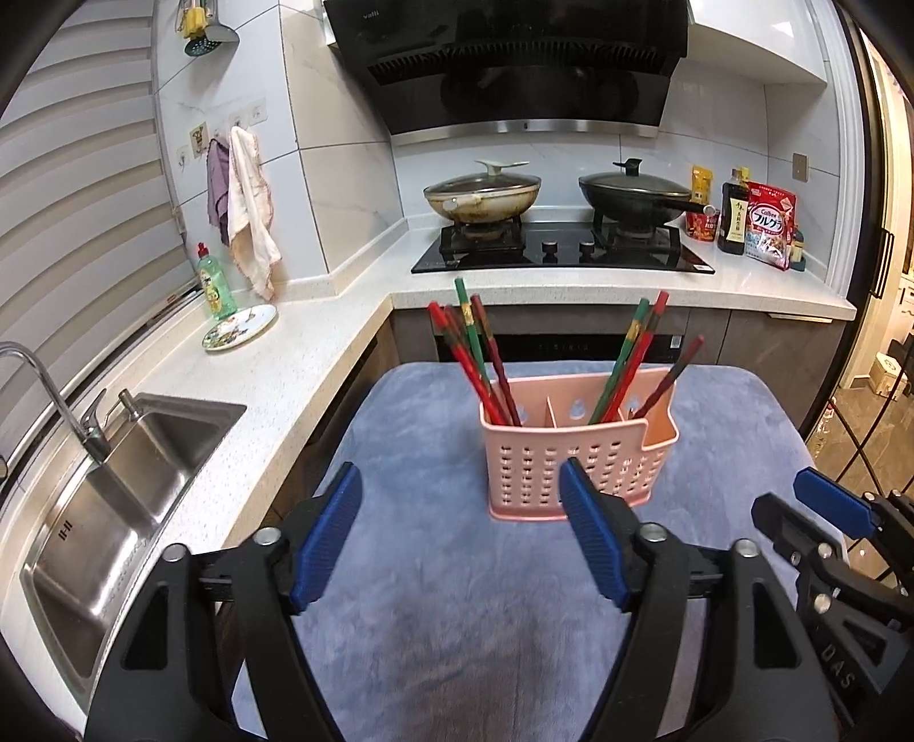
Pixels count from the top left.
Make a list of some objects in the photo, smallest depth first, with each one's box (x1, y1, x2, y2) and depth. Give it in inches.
1. red chopstick: [428, 302, 508, 426], 10.4 in
2. green chopstick: [588, 298, 650, 425], 10.8 in
3. red chopstick: [601, 291, 669, 423], 10.8 in
4. pink plastic basket: [480, 368, 679, 521], 11.1 in
5. red chopstick: [471, 295, 522, 427], 11.4 in
6. white towel: [228, 127, 282, 300], 26.9 in
7. black frying pan: [579, 158, 709, 232], 27.3 in
8. white plate: [202, 304, 278, 352], 27.9 in
9. dark sauce bottle: [717, 167, 750, 255], 29.9 in
10. beige wok with lid: [423, 160, 542, 224], 30.0 in
11. green dish soap bottle: [198, 243, 238, 320], 30.7 in
12. black gas stove: [412, 214, 715, 275], 33.3 in

